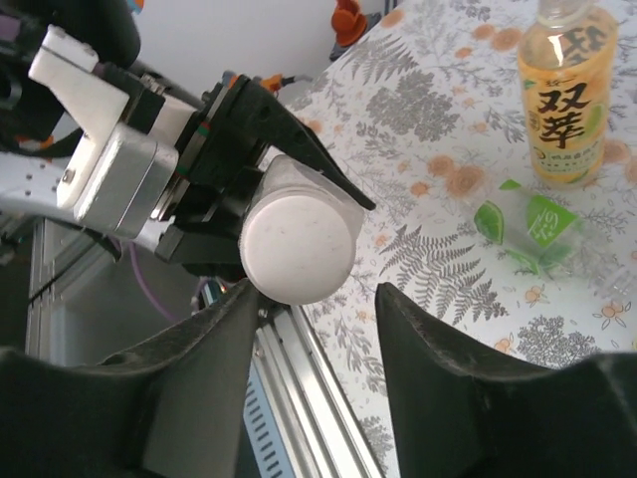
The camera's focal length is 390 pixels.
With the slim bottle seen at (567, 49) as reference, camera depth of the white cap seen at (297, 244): closer.
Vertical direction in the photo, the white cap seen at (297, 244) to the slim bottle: up.
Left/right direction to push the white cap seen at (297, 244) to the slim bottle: right.
